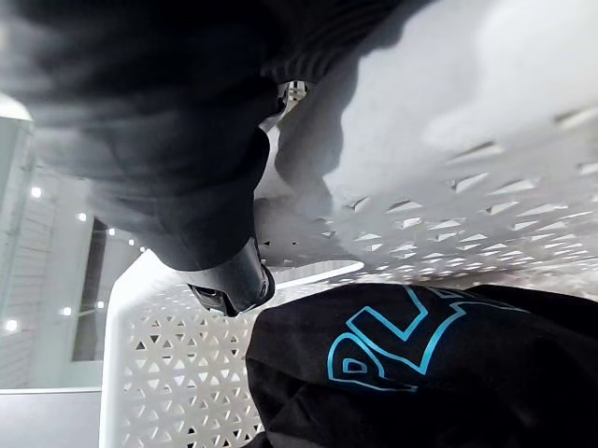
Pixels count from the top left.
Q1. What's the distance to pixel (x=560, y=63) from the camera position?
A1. About 41mm.

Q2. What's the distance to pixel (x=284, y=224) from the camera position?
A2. About 87mm.

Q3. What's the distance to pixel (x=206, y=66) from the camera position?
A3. About 41mm.

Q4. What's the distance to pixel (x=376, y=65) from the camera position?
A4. About 48mm.

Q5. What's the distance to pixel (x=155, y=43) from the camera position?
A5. About 36mm.

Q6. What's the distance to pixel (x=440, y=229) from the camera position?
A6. About 92mm.

